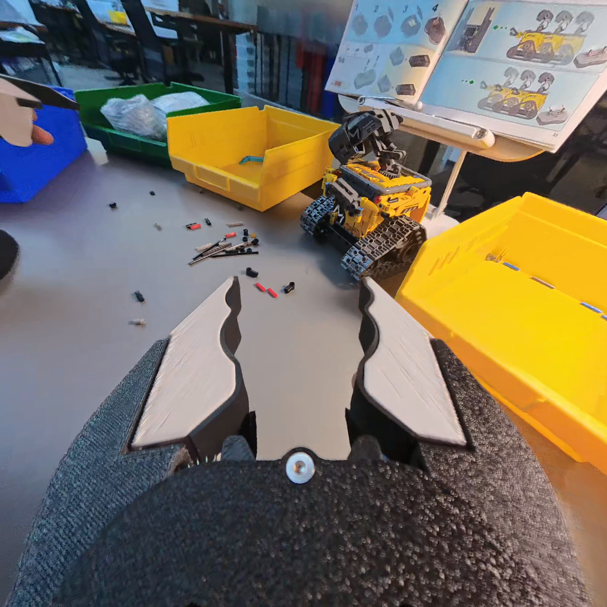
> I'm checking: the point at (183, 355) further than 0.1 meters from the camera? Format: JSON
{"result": false}
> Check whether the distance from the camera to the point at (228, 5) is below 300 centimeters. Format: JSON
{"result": false}
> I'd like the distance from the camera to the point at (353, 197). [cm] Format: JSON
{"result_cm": 29.0}
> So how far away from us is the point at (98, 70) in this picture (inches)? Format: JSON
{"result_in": 169.8}
